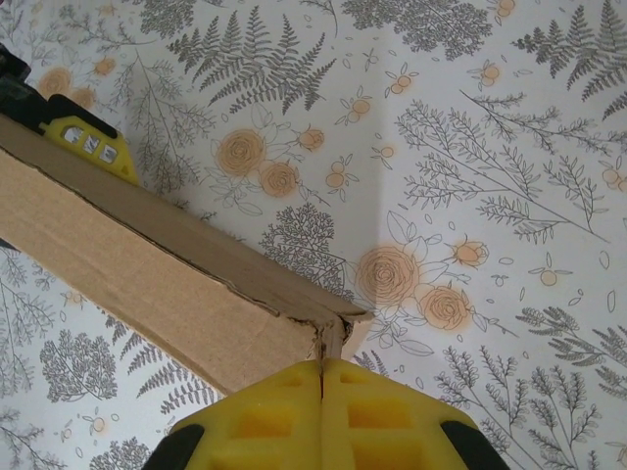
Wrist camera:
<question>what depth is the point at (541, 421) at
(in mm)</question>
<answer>215 mm from the camera.</answer>
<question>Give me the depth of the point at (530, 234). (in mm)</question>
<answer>241 mm or so.</answer>
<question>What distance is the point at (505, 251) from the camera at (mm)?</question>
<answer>242 mm.</answer>
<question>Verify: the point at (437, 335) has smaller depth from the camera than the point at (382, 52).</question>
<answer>Yes.</answer>
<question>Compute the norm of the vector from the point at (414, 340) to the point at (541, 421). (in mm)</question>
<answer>It comes to 81 mm.</answer>
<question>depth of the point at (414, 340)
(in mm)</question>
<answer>Approximately 240 mm.</answer>
